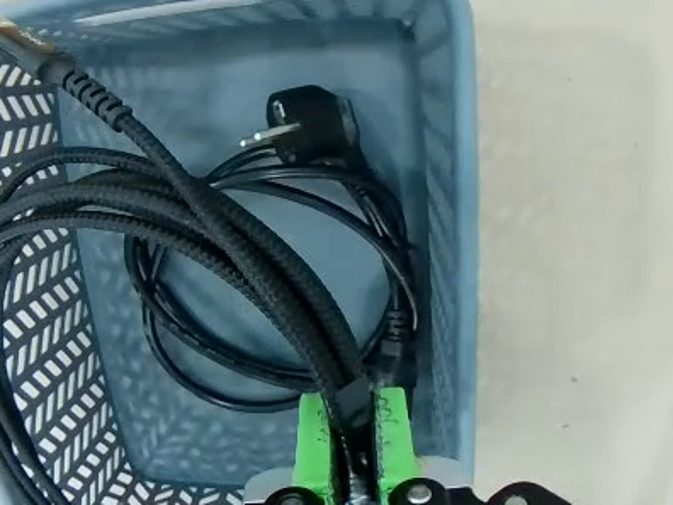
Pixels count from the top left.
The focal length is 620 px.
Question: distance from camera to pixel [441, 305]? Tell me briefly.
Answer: In camera coordinates, pixel [441, 305] has a depth of 0.262 m.

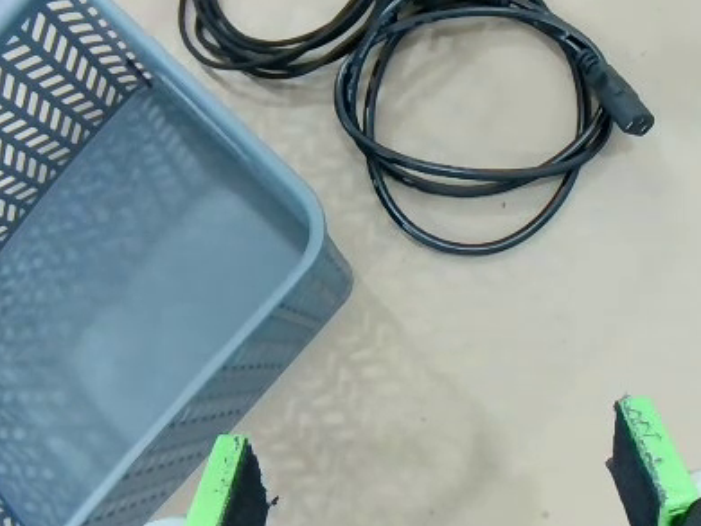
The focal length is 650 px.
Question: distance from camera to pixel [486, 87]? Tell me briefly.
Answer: In camera coordinates, pixel [486, 87] has a depth of 0.371 m.

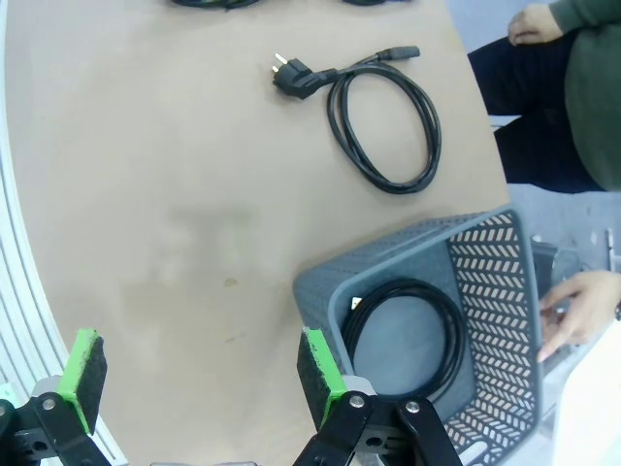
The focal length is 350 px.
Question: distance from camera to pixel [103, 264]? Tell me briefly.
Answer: In camera coordinates, pixel [103, 264] has a depth of 0.301 m.

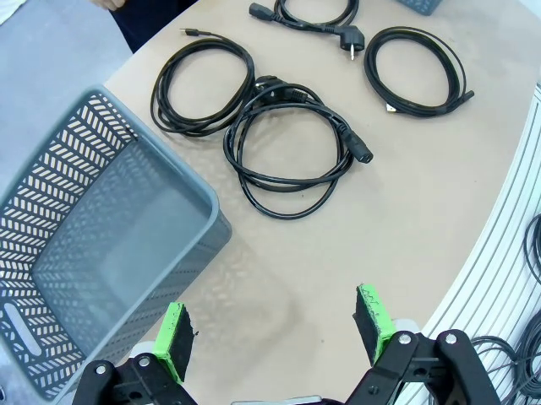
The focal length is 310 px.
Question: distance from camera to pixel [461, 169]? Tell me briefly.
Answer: In camera coordinates, pixel [461, 169] has a depth of 0.364 m.

